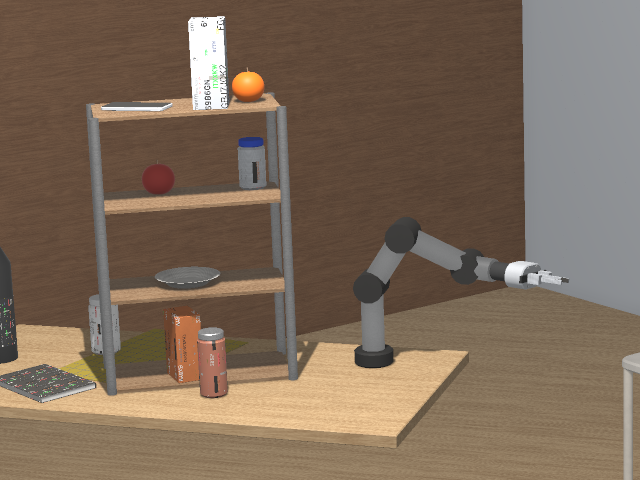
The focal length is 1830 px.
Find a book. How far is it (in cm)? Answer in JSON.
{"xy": [45, 383], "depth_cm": 408.9}
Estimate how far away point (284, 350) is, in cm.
427.3
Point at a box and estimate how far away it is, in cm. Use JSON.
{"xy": [182, 343], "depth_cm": 404.8}
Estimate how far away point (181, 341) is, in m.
4.046
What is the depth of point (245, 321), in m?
7.224
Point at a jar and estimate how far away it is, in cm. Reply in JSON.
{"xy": [251, 163], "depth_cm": 407.3}
